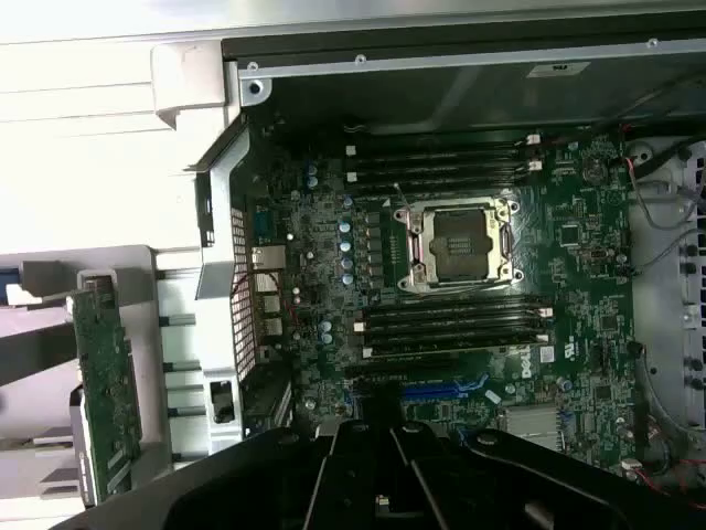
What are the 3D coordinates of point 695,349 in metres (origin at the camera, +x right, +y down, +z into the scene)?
(0.294, 0.068, 0.368)

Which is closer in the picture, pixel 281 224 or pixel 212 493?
pixel 212 493

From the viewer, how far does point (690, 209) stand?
359mm

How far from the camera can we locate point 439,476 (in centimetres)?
8.5

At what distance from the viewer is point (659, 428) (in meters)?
0.36

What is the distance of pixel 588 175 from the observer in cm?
35.0

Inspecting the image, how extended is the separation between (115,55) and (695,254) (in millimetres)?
514

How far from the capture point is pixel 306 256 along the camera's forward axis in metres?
0.35

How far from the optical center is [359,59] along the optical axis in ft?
0.66

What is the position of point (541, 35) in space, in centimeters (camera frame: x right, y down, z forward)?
(8.8, -11.0, 20.1)

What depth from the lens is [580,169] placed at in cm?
35.2

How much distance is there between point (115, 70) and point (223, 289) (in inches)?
10.71

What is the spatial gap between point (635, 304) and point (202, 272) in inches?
13.56

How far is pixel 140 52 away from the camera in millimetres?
358

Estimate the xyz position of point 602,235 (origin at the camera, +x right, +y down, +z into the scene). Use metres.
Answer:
(0.206, -0.029, 0.354)

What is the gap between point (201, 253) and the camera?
216 mm

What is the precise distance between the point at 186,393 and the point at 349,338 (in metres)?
0.15

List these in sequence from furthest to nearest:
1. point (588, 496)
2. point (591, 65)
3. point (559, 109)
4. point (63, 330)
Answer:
1. point (63, 330)
2. point (559, 109)
3. point (591, 65)
4. point (588, 496)

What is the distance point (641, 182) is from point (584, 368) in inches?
6.52

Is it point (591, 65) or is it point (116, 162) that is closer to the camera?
point (591, 65)

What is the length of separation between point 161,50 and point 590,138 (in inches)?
12.61

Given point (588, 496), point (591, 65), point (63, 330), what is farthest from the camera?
point (63, 330)

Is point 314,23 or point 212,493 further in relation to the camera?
point 314,23
